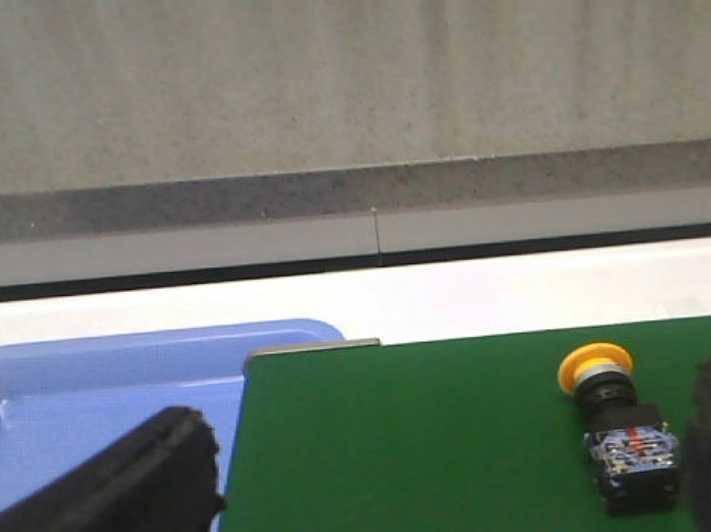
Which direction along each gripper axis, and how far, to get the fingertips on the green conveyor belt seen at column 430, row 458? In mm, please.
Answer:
6 millimeters to the left, 138 millimeters down, 215 millimeters forward
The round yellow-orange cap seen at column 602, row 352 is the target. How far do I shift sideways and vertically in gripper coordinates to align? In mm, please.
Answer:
84 millimeters to the right, 101 millimeters down
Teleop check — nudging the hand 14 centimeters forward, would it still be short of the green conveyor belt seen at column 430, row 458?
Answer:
yes
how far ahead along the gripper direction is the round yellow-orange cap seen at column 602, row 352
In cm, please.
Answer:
about 25.5 centimeters
